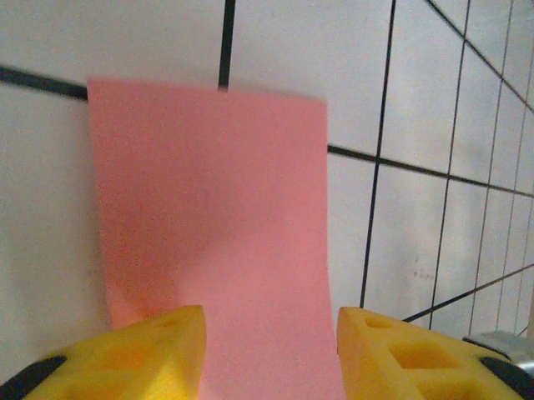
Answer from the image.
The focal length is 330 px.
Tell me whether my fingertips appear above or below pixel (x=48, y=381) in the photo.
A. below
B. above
B
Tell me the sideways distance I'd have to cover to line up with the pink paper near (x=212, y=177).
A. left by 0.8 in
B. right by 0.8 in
A
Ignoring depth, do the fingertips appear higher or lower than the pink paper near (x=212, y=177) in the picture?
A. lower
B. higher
A
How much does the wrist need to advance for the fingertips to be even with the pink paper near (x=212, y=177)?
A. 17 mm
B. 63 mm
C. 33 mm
C
